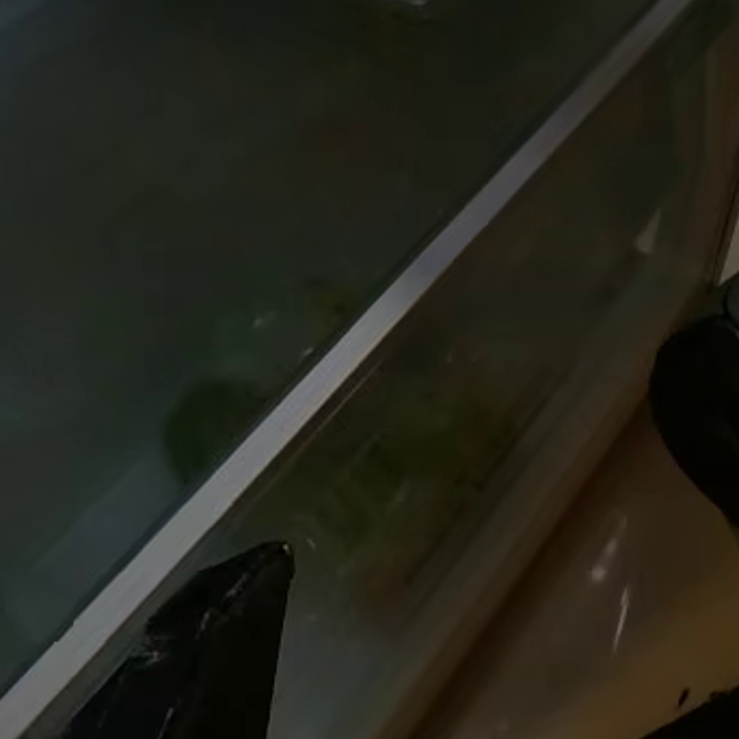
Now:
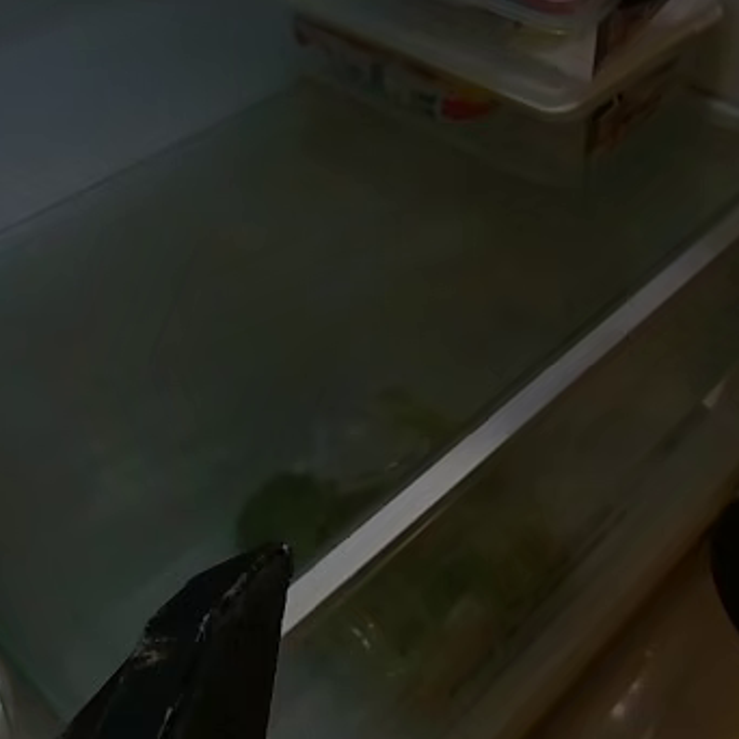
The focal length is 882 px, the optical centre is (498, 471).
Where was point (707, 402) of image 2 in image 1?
[641, 246]
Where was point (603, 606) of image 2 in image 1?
[559, 470]
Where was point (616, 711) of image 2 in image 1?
[596, 575]
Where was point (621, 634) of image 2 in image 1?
[582, 497]
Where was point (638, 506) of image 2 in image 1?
[582, 364]
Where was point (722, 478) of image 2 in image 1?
[667, 324]
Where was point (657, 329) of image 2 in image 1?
[569, 165]
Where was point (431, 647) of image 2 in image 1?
[379, 536]
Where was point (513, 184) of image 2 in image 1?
[393, 23]
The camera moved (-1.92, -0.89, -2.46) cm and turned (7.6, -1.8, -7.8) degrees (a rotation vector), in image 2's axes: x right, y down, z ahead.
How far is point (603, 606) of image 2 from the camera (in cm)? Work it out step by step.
In image 1: (559, 470)
Lens distortion: small
Without the rotation = (559, 470) rotated by (-7.6, 1.8, 7.8) degrees = (579, 598)
Parallax in x = 579 - 603 = -24 px
Pixels from centre = 579 - 498 = 81 px
Depth = (focal length · move right - pixels from centre · move ahead) / parallax = (882 · (-1.92) - 81 · (-2.46)) / (-24) = (-1693.44 - (-199.26)) / (-24) = -1494.18 / (-24) = 62.3 cm
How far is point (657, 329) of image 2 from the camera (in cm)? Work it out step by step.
In image 1: (569, 165)
Lens distortion: small
Without the rotation = (569, 165) rotated by (-7.6, 1.8, 7.8) degrees = (626, 304)
Parallax in x = 626 - 657 = -31 px
Pixels from centre = 626 - 498 = 128 px
Depth = (focal length · move right - pixels from centre · move ahead) / parallax = (882 · (-1.92) - 128 · (-2.46)) / (-31) = (-1693.44 - (-314.88)) / (-31) = -1378.56 / (-31) = 44.5 cm
